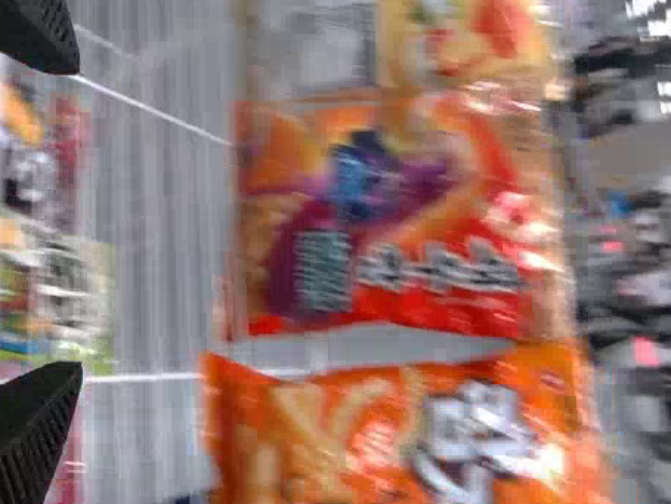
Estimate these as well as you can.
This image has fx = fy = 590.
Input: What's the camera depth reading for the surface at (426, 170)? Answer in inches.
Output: Around 14.2 inches.
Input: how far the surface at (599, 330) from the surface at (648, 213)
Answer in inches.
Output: I'd say 80.4 inches.
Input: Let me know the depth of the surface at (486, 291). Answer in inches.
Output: 13.5 inches or so.
